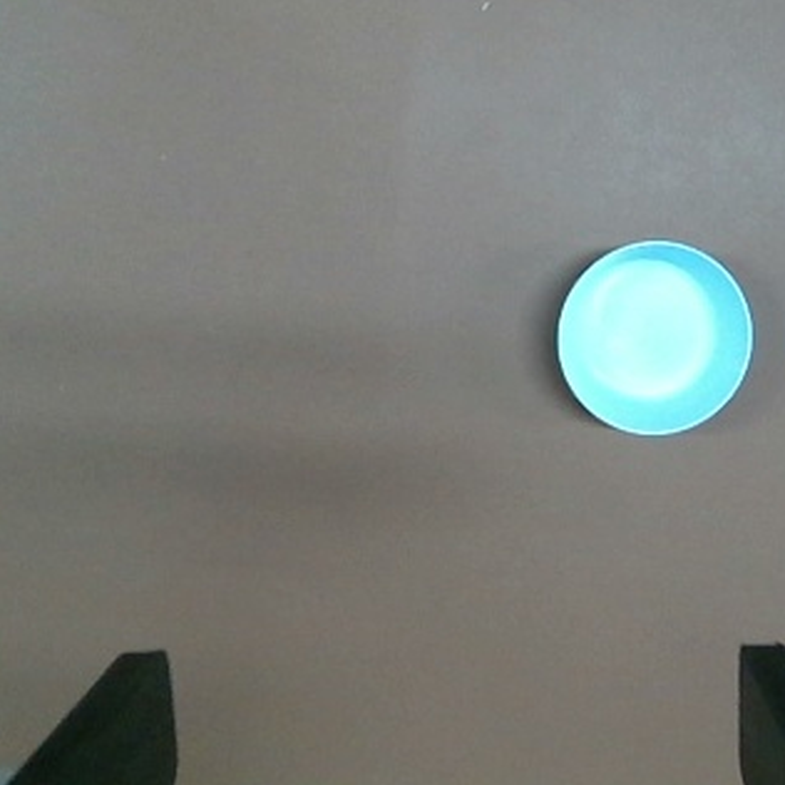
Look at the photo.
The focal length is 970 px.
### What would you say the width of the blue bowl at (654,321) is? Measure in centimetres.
12.2 cm

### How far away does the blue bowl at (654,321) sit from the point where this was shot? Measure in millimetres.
628 mm

